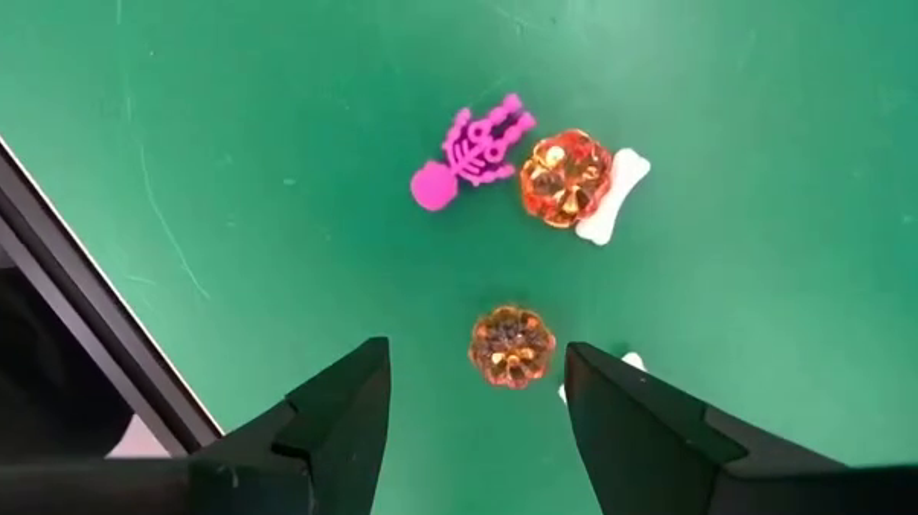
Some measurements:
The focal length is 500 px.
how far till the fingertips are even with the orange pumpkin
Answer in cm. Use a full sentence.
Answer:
Along where the gripper points, the separation between its tips and the orange pumpkin is 1 cm.
